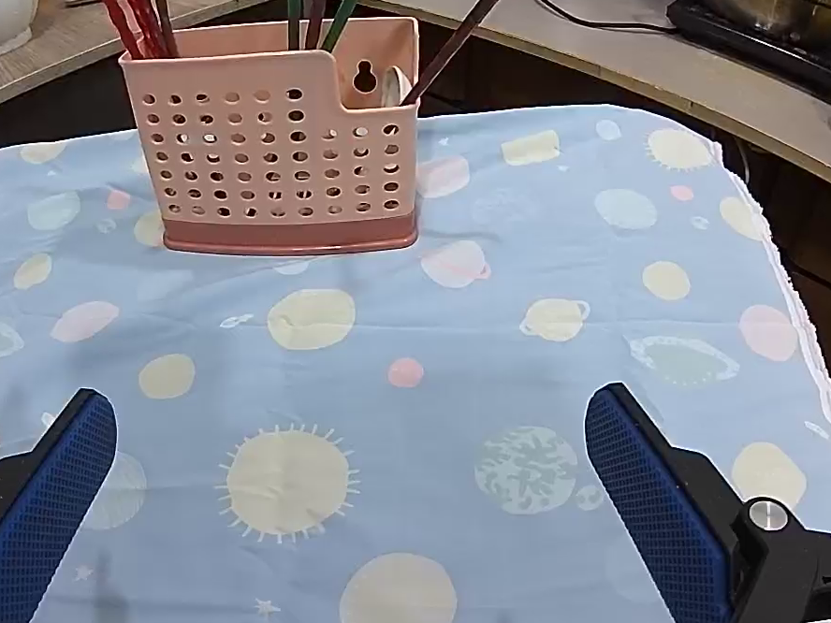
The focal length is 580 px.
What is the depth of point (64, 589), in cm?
22.0
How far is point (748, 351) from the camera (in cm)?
29.8
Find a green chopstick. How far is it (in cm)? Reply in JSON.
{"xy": [344, 17], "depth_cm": 30.7}
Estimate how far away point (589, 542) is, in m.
0.23
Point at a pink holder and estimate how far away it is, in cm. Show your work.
Pixel: (271, 152)
Edges: (142, 143), (414, 133)
Apparent size = √((414 - 142)² + (143 - 133)²) = 272 px
Actual size ≈ 17.8 cm
Depth = focal length × actual size / apparent size = 580 × 17.8 / 272 = 38.0 cm
